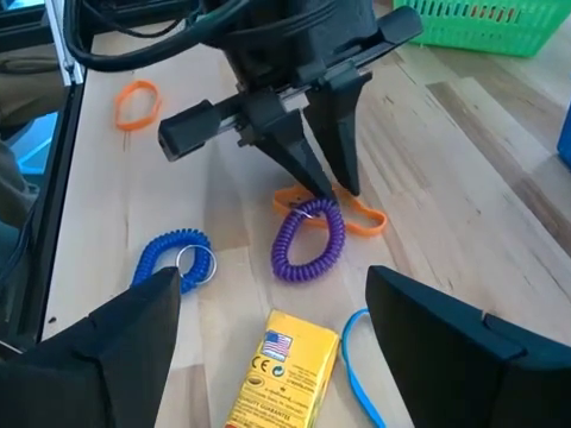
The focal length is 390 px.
If you walked around to the far side and faced the camera, would the blue coil at (187,237) be on your right or left relative to the purple coil at (290,272)? Format: JSON
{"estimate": "right"}
Does hugging the left side of the frame give less or more clearance from the green basket at (507,27) than hugging the right side? Format: JSON
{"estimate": "more"}
